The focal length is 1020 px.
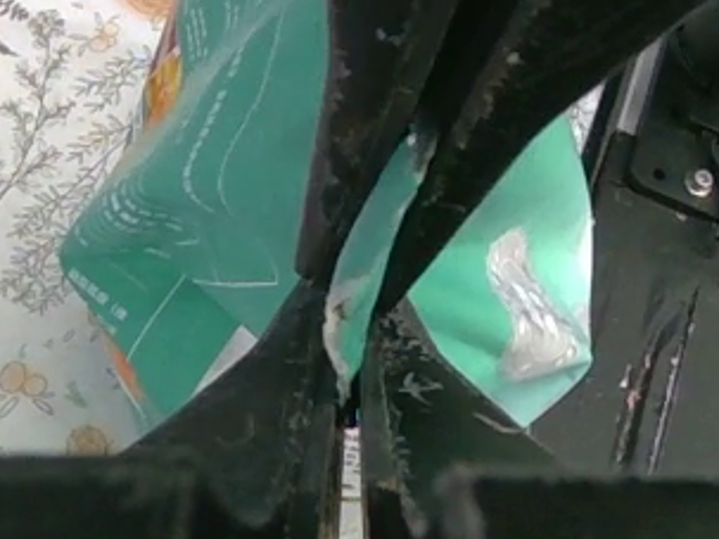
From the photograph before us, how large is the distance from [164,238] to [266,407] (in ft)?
0.471

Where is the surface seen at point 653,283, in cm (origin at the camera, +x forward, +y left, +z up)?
(50.3, -14.4, -0.6)

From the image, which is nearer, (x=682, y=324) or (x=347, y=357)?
(x=347, y=357)

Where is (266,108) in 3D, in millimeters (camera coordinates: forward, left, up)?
(186, 17, 30)

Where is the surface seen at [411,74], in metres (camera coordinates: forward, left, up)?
(0.094, -0.005, 0.018)

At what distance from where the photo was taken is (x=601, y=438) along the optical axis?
0.471m

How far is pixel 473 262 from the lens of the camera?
0.708ft

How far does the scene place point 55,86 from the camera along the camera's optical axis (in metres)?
0.488

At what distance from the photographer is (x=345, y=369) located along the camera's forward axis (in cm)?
10.7

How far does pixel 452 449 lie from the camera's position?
0.085 m

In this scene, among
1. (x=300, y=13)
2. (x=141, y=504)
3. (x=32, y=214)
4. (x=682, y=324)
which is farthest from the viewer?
(x=682, y=324)

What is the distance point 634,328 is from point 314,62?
353 millimetres

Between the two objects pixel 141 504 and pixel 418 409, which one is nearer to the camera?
pixel 141 504

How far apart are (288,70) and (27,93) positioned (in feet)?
1.120

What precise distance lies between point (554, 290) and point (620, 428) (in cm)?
25.4

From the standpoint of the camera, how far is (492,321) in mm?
214

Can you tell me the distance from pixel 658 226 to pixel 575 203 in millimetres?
269

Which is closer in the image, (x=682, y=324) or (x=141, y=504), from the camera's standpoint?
(x=141, y=504)

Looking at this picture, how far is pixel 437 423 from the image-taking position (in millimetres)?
90

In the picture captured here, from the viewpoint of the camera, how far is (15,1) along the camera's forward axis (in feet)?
1.645

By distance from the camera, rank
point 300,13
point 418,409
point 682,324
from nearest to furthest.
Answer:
1. point 418,409
2. point 300,13
3. point 682,324

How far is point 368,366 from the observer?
107 mm

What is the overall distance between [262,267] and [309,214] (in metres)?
0.088
